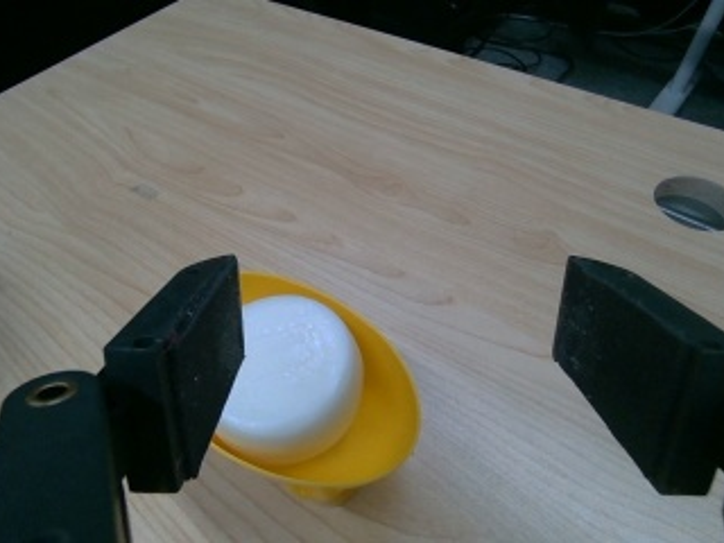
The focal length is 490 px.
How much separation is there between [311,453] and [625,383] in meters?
0.128

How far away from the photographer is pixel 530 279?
281 mm

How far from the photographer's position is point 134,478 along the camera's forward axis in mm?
71

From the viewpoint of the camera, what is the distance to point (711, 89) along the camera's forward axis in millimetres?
1457

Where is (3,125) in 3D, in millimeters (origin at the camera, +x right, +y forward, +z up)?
(-306, 414, 125)

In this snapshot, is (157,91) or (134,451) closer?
(134,451)

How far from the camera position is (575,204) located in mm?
315

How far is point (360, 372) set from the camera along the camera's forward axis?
0.645 feet

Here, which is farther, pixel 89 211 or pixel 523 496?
pixel 89 211

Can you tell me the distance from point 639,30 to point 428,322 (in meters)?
1.735

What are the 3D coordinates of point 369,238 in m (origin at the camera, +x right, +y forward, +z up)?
(0.005, 0.308, 0.020)

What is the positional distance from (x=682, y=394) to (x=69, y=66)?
0.559 meters

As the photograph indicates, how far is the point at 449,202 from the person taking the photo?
1.060 feet

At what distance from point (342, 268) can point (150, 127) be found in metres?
0.223

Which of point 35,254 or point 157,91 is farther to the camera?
point 157,91

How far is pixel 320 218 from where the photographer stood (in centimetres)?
32.2

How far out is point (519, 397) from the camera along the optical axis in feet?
0.781
